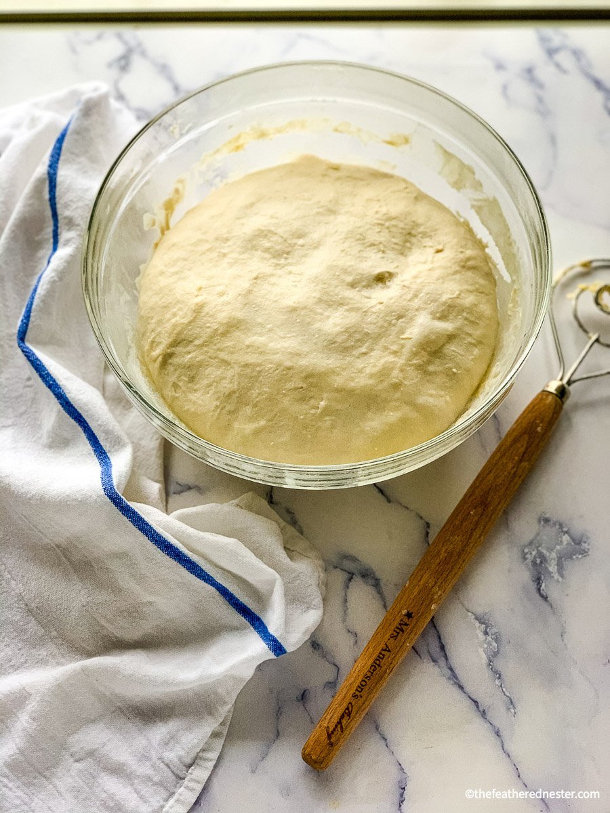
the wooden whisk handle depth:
62 cm
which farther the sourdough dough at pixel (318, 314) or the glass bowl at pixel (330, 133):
the glass bowl
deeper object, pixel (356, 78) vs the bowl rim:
pixel (356, 78)
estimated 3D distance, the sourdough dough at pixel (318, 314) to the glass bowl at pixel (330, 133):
16 cm
